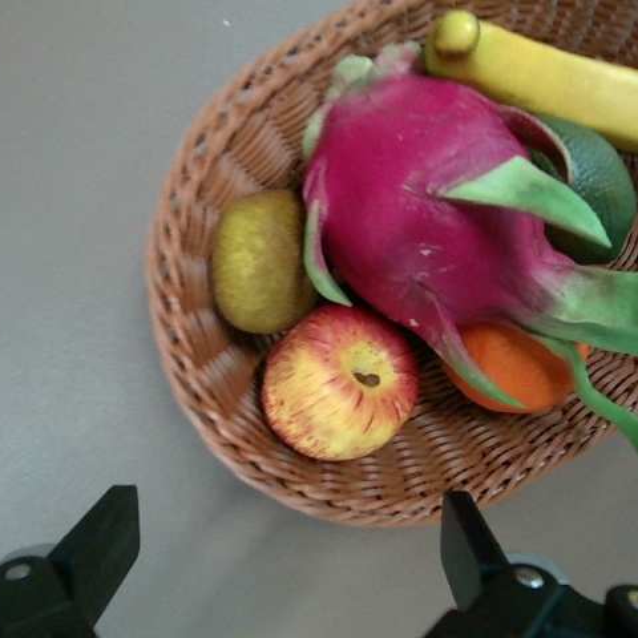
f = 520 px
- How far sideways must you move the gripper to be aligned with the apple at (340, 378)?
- Should be 18 millimeters right.
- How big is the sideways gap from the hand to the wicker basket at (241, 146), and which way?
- 28 millimeters left, roughly.
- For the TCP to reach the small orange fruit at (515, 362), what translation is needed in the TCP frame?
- Shift 100 millimeters right, 38 millimeters up and 81 millimeters forward.
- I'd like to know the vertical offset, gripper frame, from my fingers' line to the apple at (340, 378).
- Moving 34 millimeters up aligns it.
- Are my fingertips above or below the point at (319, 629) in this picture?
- In the picture, the fingertips are above the point at (319, 629).
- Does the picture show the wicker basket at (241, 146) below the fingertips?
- No.
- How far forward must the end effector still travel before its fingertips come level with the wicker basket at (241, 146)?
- Around 89 millimeters to go.
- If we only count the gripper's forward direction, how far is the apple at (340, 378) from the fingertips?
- 62 millimeters ahead.
